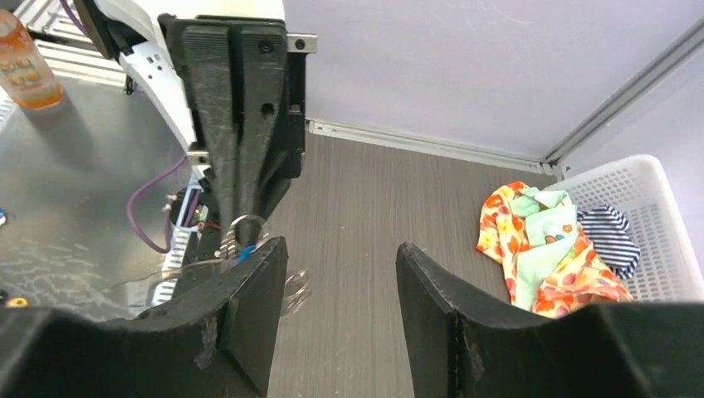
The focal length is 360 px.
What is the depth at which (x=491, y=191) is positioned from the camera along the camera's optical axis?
0.819m

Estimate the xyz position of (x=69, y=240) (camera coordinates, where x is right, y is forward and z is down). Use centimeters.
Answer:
(-45.0, 57.4, 6.1)

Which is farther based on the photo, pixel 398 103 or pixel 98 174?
pixel 398 103

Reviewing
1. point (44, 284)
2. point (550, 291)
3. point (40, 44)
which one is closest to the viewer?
point (44, 284)

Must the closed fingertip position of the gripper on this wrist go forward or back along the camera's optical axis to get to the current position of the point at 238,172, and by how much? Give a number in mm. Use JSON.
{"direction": "forward", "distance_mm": 42}

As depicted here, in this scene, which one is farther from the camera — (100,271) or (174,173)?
(174,173)

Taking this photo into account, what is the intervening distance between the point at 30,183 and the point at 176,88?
1.141ft

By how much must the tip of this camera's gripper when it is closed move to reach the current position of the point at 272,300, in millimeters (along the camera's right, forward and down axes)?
(-22, -30, 14)

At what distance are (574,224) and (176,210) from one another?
74.6cm

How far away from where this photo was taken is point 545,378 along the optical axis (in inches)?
1.75

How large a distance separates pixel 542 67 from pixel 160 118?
779mm

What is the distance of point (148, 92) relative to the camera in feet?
1.616

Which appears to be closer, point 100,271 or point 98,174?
point 100,271

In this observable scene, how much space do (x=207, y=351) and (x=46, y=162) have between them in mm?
768

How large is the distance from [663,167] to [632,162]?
0.087 meters

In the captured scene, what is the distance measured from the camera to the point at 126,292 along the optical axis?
55.6 cm

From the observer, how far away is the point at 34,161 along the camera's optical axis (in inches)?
24.65

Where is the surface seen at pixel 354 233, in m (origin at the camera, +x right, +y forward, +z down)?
(0.013, 0.694, 0.058)

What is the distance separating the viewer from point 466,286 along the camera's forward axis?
9.3 centimetres

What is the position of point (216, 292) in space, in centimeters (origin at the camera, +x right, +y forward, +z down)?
(-3.2, 8.8, 2.2)

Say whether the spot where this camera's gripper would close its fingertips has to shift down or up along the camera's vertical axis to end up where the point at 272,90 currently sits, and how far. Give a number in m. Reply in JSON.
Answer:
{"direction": "up", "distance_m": 0.078}

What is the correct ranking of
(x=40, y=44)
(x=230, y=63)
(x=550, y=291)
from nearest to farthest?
(x=230, y=63) < (x=550, y=291) < (x=40, y=44)

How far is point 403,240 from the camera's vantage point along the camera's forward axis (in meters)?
0.709

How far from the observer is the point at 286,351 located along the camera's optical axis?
1.857 feet

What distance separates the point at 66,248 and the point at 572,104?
101.7 centimetres

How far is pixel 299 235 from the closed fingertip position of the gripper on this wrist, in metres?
0.526

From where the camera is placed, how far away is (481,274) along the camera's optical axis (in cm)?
70.9
